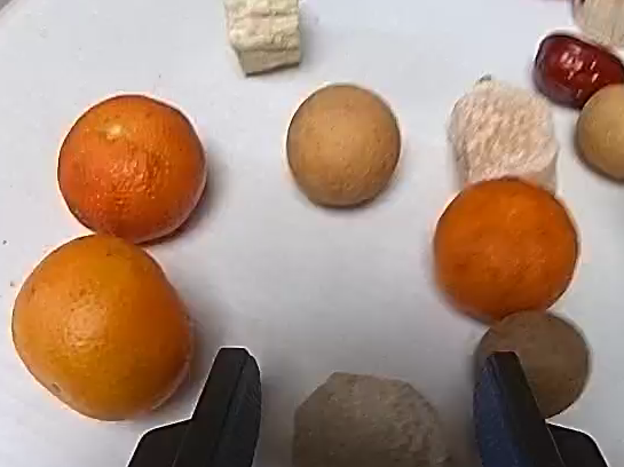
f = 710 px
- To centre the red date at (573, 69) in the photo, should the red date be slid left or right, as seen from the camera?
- Left
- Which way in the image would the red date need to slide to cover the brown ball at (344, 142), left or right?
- Left
